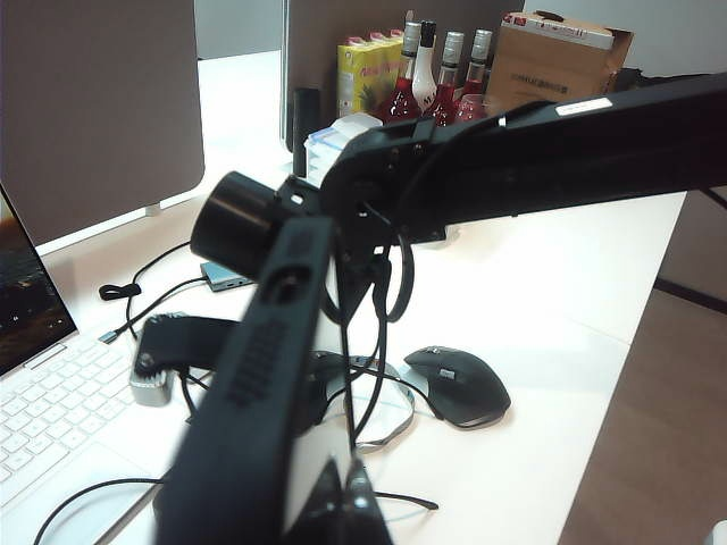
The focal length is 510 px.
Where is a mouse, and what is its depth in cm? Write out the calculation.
Location: (460, 384)
Edges: (428, 348), (489, 423)
Size in the image = √((489 − 428)² + (423 − 348)²) = 97 px
Actual size ≈ 10.3 cm
Distance = focal length × actual size ÷ size in the image = 510 × 10.3 ÷ 97 = 54.2 cm
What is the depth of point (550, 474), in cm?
50.2
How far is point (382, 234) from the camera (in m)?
0.29
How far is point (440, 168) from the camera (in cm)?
27.3
